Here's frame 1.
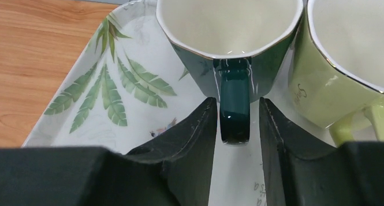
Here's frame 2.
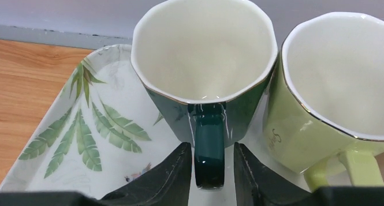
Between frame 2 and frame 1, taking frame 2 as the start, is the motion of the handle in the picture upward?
Yes.
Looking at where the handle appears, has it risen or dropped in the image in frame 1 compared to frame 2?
Risen.
